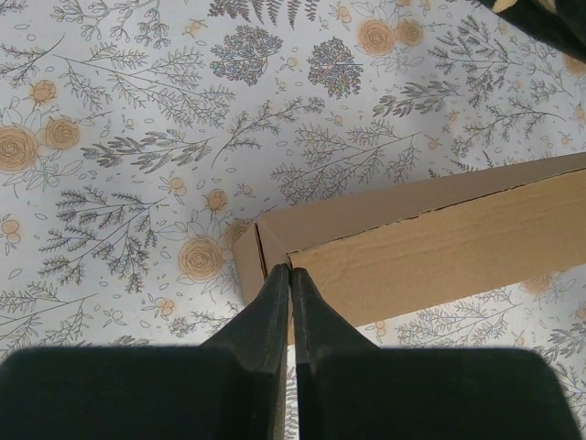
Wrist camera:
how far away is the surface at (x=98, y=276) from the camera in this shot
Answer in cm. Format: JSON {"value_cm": 33.9}
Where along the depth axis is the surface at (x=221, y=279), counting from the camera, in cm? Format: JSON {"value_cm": 36.1}
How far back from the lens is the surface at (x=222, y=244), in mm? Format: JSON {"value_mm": 364}
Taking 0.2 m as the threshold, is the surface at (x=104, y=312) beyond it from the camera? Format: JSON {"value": true}
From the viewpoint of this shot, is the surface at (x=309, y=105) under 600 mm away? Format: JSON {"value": true}
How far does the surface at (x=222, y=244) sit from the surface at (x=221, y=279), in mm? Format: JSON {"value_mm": 32}
